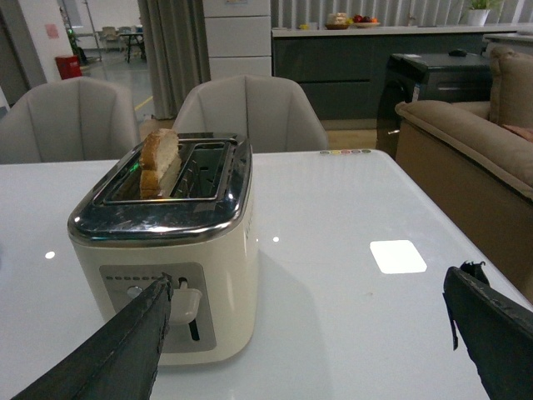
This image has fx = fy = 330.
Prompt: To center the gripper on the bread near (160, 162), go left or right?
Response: Left.

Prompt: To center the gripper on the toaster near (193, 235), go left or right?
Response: Left.

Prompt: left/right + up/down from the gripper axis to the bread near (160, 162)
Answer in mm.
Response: Left: 114 millimeters, down: 57 millimeters.

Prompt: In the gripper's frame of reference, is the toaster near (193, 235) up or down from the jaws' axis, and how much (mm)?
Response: Down: 77 millimeters.

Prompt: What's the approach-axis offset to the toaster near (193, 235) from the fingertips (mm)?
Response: 130 millimeters.

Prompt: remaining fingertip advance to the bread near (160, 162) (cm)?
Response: 22.5 centimeters.

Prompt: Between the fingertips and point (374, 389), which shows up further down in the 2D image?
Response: Point (374, 389).

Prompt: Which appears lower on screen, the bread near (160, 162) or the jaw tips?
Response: The jaw tips.

